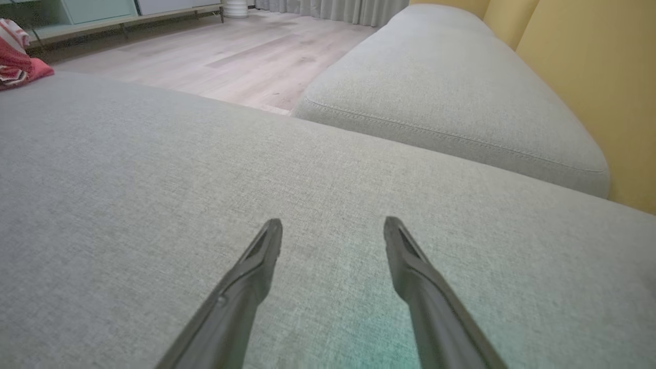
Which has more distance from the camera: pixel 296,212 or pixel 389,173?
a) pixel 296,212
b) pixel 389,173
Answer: b
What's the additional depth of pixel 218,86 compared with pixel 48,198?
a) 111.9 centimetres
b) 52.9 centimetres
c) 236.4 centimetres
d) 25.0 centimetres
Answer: a
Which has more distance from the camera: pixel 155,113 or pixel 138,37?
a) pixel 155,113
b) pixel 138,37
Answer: b
